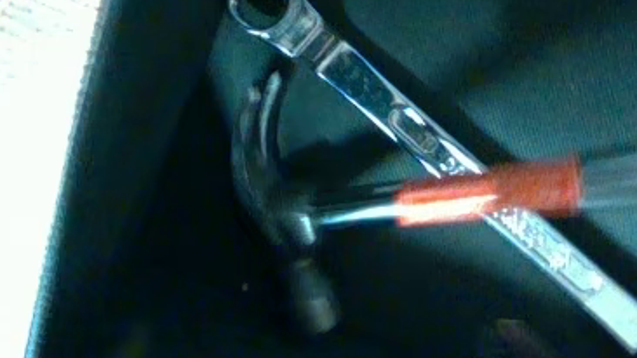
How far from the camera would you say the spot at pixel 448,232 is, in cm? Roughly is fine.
16 cm
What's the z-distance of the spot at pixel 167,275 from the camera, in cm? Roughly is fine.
16 cm
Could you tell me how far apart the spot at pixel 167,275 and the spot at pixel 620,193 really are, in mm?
125 mm
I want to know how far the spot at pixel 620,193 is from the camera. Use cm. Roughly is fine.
15 cm
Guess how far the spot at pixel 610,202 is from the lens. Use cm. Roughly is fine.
15 cm
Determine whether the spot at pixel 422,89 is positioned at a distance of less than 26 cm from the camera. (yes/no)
yes
